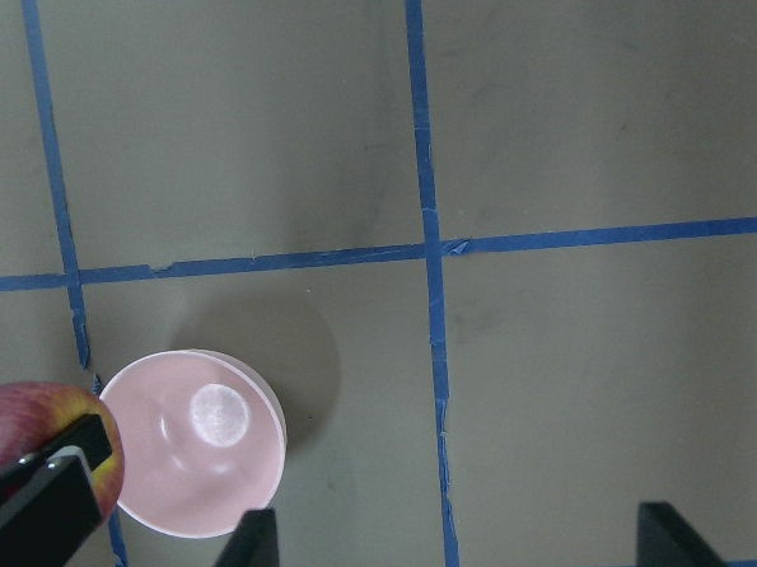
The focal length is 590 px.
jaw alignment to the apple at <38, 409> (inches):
6.5 left / 0.3 up
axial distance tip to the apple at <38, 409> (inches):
3.2
